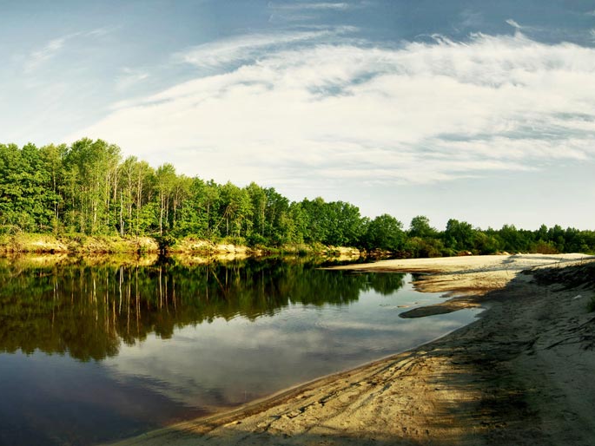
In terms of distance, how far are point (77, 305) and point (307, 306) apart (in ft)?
48.1

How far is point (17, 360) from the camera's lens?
12.9 meters

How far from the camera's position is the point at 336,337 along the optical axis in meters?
16.9

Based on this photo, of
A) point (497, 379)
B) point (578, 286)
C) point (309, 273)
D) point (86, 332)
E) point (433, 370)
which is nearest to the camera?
point (497, 379)

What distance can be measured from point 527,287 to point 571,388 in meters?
23.2

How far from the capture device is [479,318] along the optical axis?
18.4 metres

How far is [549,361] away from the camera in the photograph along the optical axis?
8.95 meters

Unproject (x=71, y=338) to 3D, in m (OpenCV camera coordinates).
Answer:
(-9.81, 5.05, 15.77)

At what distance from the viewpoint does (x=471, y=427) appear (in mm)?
6358

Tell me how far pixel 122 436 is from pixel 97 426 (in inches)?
35.0

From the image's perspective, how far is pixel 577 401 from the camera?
642 cm

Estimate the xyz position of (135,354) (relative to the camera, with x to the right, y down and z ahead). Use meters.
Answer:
(-6.14, 4.98, 13.80)

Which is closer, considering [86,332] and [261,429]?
[261,429]

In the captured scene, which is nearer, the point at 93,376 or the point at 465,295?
the point at 93,376

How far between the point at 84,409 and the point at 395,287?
98.8 feet

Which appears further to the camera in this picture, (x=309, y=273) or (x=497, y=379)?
(x=309, y=273)

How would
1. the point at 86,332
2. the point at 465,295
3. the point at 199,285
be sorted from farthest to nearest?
the point at 199,285 → the point at 465,295 → the point at 86,332

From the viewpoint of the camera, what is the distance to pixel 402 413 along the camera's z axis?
7.31 metres

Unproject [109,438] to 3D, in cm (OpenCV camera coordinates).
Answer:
(-401, 459, 774)

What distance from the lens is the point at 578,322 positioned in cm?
1212

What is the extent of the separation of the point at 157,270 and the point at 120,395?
4112 centimetres

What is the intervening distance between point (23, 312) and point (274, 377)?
16.9m

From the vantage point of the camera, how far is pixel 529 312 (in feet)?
55.4
